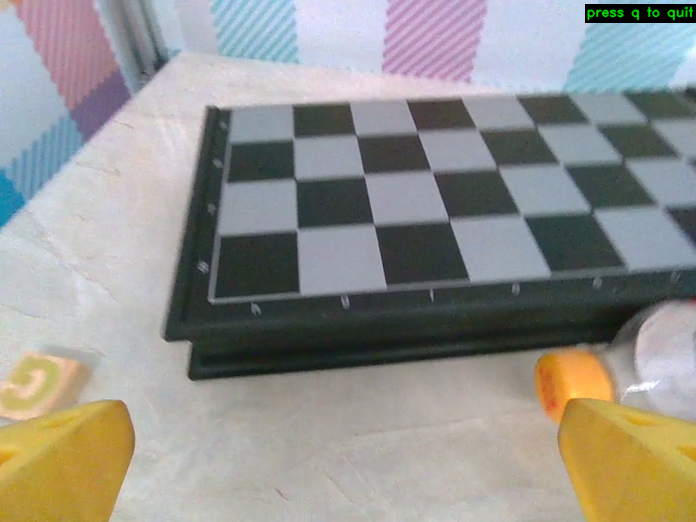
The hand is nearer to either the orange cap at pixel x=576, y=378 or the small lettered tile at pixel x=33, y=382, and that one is the orange cap.
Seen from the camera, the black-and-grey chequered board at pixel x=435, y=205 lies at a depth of 9.1 in.
